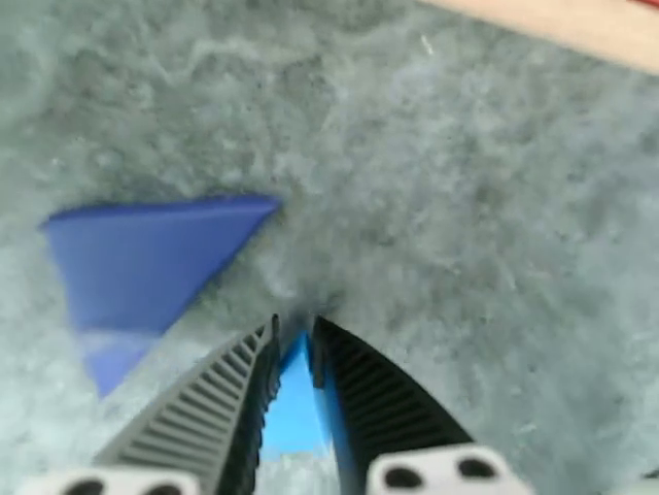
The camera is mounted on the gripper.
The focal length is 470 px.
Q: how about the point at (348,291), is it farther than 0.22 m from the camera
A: No
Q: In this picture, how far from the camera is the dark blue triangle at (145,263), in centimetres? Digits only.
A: 10.2
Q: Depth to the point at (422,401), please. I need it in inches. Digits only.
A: 3.5
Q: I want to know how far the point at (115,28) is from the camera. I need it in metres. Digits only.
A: 0.085
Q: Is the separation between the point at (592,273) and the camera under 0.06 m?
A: No
